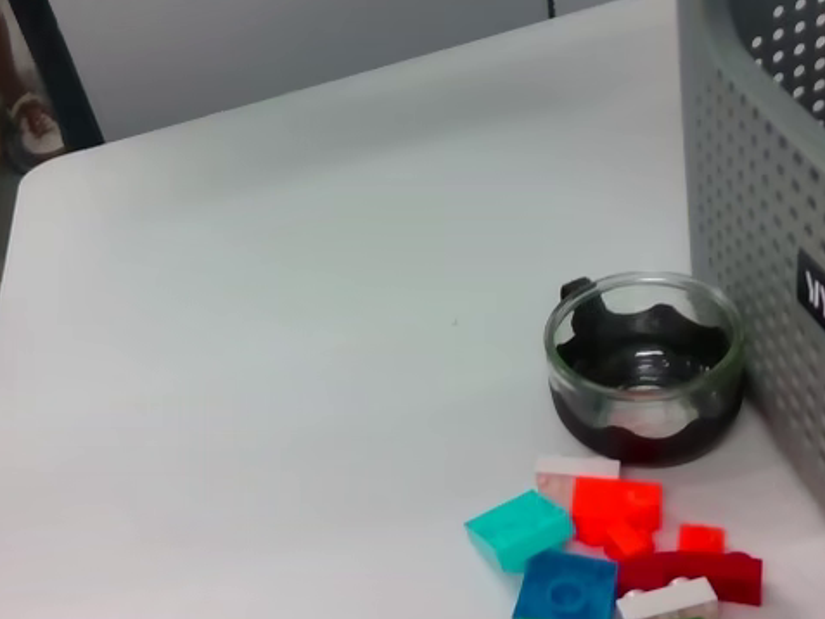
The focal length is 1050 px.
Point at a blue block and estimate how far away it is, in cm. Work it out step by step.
Location: (528, 526)
Opposite edges: (482, 553), (564, 511)
Apparent size = √((564 − 482)² + (553 − 511)²) = 92 px
Real size ≈ 3.4 cm
Distance from the camera = focal length × real size ÷ apparent size = 1050 × 3.4 ÷ 92 = 38.8 cm
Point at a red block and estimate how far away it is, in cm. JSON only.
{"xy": [697, 538], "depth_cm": 38.2}
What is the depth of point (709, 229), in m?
0.426
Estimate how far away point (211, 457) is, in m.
0.482
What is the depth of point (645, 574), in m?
0.373
